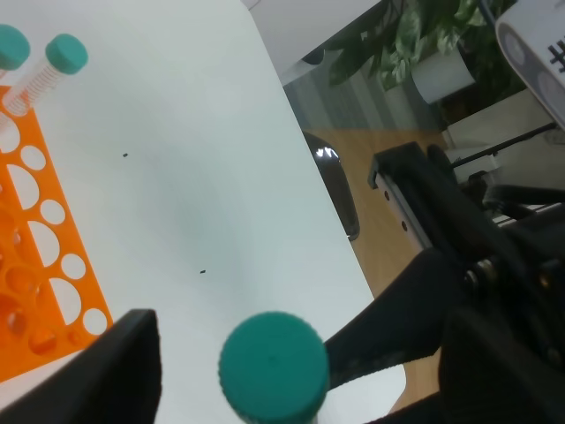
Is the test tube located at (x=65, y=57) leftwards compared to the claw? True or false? true
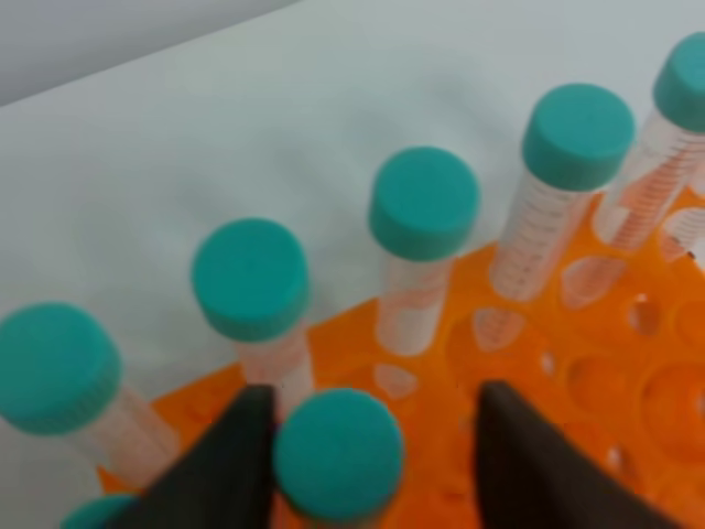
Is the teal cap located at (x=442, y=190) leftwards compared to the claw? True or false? false
